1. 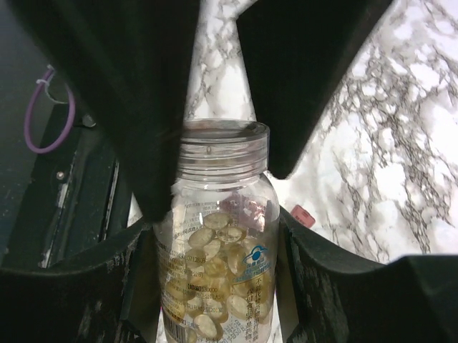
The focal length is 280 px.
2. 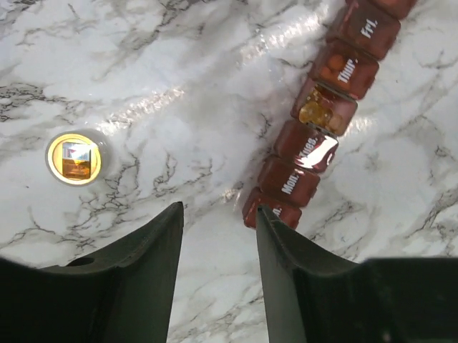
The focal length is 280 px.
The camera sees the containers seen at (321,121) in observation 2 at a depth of nineteen centimetres.
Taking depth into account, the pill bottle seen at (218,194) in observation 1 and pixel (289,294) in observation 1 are four centimetres apart.
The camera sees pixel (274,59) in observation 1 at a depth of twelve centimetres.
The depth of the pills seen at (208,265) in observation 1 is nine centimetres.
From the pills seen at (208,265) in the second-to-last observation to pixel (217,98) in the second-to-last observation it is forty centimetres.
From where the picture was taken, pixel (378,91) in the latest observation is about twenty-two centimetres away.
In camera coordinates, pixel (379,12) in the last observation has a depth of eighteen centimetres.
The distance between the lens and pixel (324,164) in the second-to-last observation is forty centimetres.
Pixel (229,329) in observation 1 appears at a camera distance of ten centimetres.
